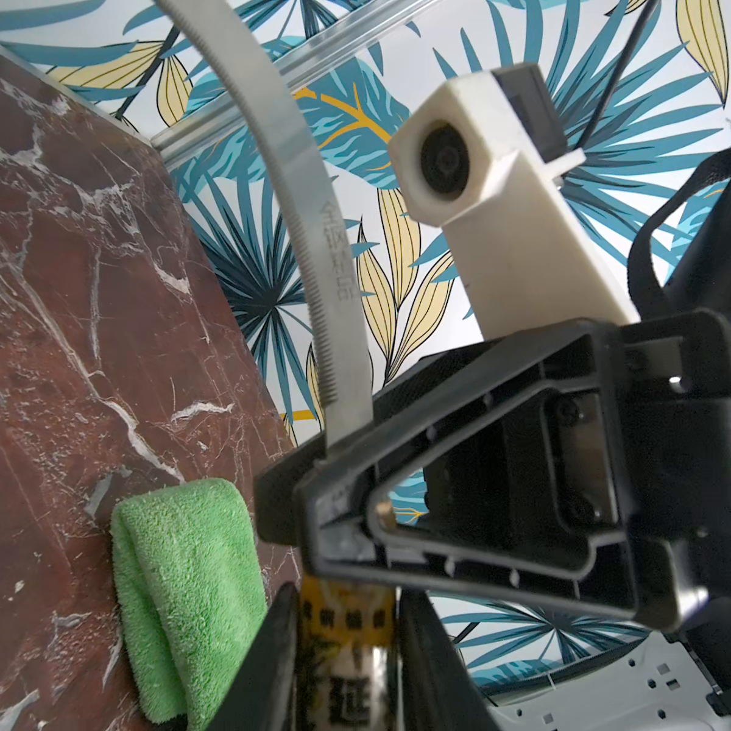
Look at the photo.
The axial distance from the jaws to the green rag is 4.0in.
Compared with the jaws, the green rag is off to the left.
